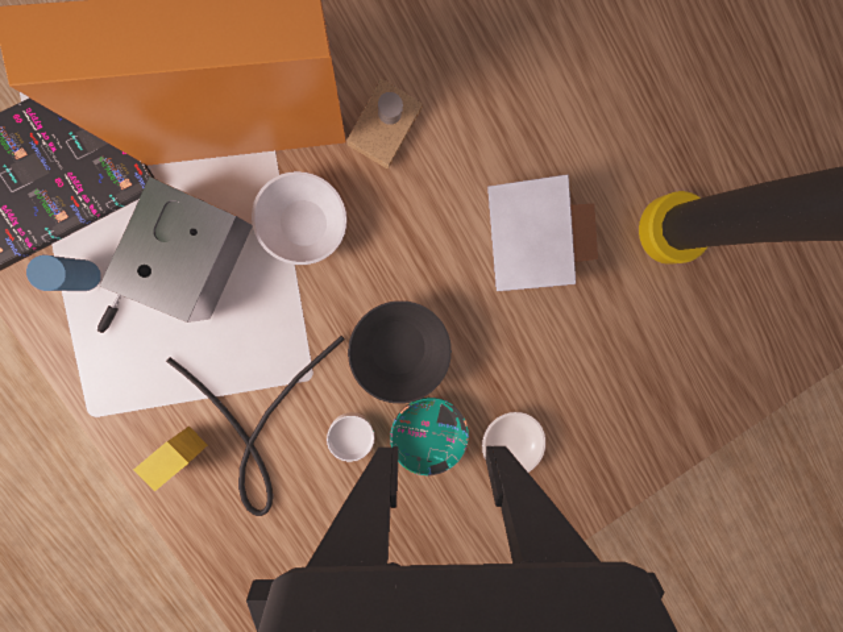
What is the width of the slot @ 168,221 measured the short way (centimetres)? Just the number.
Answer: 2.0
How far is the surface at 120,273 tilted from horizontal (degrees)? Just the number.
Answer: 0
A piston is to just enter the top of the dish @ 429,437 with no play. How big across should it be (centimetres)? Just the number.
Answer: 9.0
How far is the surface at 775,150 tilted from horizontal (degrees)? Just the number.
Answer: 0
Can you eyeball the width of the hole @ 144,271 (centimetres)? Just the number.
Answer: 1.3
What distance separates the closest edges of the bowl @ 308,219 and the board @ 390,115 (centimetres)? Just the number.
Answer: 5.8
